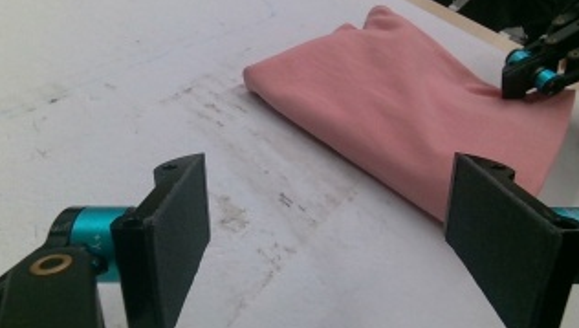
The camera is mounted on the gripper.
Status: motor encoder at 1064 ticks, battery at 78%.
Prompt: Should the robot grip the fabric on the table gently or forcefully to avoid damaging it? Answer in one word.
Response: Gently

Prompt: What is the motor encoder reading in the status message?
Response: The motor encoder reads 1064 ticks.

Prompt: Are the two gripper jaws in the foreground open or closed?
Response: Open, with a gap between them

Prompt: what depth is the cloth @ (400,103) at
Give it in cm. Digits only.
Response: 25.9

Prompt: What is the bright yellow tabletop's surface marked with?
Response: The tabletop is whitish rather than bright yellow, and it is marked with dark scuffs and smudges.

